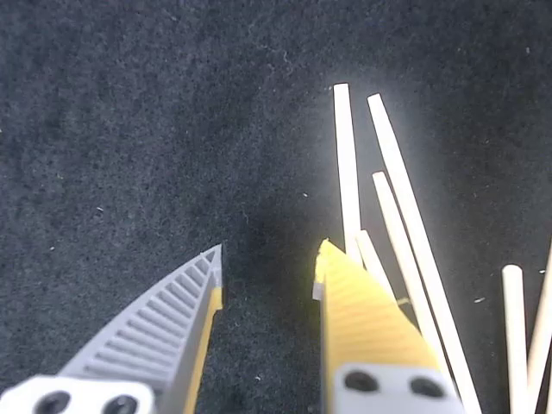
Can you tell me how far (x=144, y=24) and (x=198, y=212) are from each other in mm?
63

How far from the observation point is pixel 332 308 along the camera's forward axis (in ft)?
0.33

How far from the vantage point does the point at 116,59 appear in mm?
128

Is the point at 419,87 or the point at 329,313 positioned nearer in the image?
the point at 329,313

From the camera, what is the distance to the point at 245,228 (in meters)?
0.14

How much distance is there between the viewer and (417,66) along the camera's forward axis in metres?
0.13

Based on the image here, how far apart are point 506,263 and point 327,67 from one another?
9.4cm

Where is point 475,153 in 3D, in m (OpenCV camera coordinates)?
(0.072, -0.016, 0.134)

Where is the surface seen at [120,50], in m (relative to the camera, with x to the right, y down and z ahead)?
(-0.047, -0.049, 0.127)

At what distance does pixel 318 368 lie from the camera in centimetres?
14.3

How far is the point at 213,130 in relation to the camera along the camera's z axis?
0.13 meters

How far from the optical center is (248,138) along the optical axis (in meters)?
0.13

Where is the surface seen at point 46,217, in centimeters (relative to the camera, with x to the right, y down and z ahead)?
(-7.5, 0.5, 13.4)

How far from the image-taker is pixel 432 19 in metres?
0.13

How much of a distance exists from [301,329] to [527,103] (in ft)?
0.36

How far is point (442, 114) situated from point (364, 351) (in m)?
0.09

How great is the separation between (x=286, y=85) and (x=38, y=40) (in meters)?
0.08

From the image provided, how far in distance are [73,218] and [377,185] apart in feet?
0.34

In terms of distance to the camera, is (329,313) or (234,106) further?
(234,106)

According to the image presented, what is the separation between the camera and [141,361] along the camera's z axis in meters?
0.08
